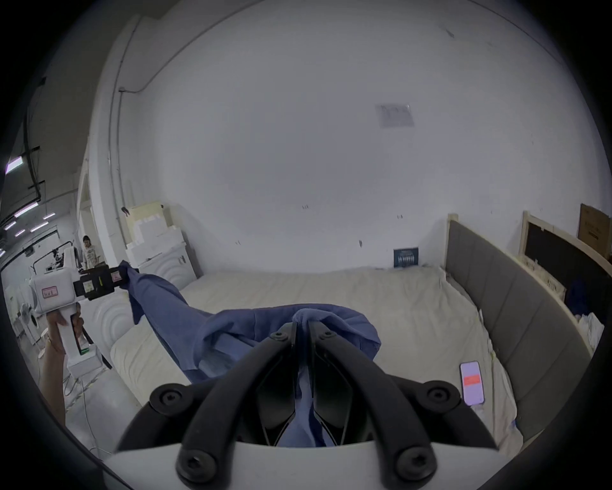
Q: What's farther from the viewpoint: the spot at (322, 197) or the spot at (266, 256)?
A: spot at (266, 256)
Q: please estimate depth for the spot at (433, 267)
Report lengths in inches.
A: 37.9
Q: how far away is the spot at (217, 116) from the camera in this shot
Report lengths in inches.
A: 43.0
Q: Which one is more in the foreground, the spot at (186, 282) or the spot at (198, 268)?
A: spot at (186, 282)
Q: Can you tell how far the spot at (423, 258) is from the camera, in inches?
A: 42.3
